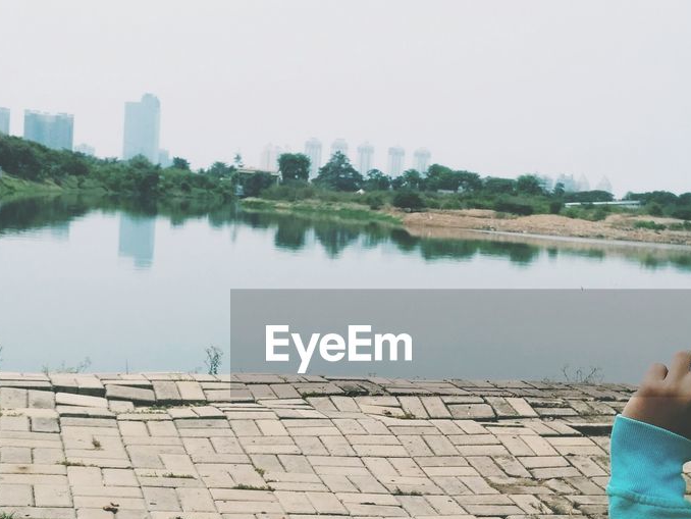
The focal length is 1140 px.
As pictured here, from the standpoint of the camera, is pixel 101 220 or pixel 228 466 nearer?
pixel 228 466

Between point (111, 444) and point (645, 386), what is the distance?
179 inches

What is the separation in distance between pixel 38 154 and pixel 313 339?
1893 centimetres

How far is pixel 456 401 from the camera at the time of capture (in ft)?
22.6

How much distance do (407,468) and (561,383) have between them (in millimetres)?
2594

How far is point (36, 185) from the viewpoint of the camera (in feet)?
87.2

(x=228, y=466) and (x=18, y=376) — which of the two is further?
(x=18, y=376)

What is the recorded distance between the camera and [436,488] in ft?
16.9

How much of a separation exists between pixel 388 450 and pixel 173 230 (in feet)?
61.4

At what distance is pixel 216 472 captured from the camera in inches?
204

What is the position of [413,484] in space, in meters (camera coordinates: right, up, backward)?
(0.31, -1.04, -5.18)

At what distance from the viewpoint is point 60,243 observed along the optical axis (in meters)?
19.4

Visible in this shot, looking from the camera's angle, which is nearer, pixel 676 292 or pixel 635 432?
pixel 635 432

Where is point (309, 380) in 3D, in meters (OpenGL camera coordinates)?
(-0.23, -0.77, -7.18)

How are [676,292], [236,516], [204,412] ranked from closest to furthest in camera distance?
[236,516], [204,412], [676,292]

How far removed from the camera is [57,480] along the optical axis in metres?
4.87

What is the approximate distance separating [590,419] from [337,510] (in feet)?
7.97

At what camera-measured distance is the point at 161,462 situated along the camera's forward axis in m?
5.30

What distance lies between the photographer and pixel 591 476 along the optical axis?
5.49 m

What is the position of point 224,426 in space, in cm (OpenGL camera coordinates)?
(-64, -89, -604)

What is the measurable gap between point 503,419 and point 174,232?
1771 cm

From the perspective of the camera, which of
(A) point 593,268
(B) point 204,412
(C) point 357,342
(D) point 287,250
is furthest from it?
(D) point 287,250

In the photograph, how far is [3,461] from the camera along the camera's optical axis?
16.7 feet
